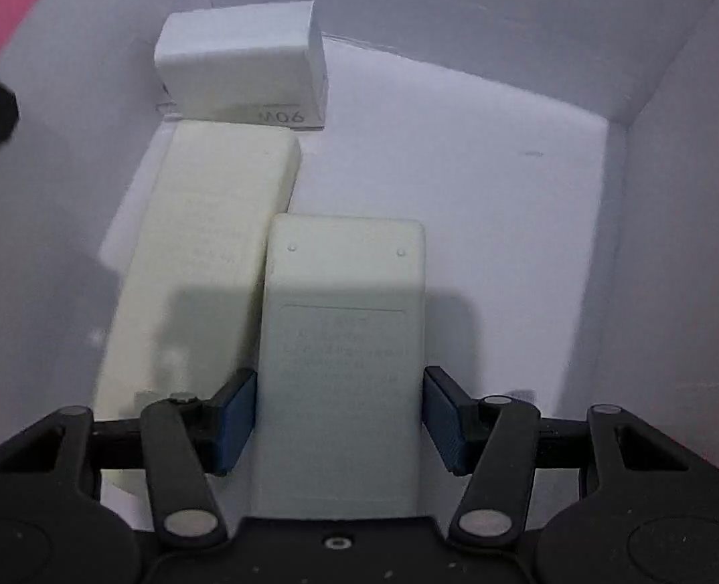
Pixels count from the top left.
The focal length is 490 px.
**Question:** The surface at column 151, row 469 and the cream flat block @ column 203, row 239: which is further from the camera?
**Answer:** The cream flat block @ column 203, row 239.

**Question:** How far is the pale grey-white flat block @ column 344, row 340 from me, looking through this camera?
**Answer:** 13.5 cm.

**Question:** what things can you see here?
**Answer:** two pale flat blocks, a small white box, a white bin, black gripper

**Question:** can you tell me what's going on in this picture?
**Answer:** a black gripper is reaching into a white container around a pale flat block, with another pale block and a small white boxy item nearby.

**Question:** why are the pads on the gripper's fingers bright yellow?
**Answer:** they're not yellow, the pads are dark blue.

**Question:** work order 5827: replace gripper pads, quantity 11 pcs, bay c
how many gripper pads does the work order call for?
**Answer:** 11 pcs

